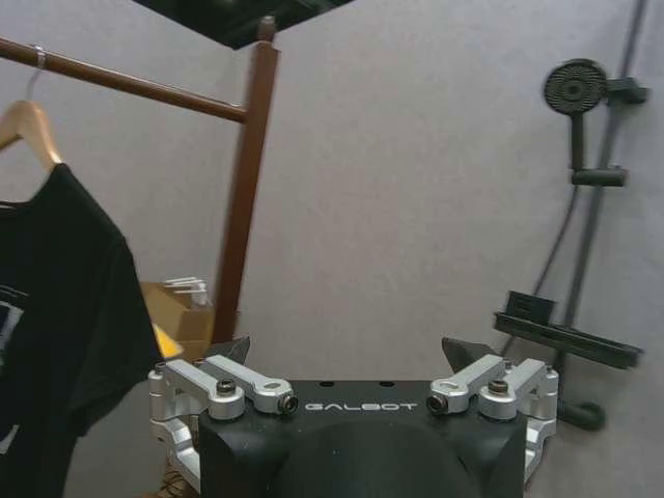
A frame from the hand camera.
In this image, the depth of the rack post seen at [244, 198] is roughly 0.6 m.
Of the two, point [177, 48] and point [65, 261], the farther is point [177, 48].
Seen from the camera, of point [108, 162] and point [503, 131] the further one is point [108, 162].
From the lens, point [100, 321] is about 0.4 m away.
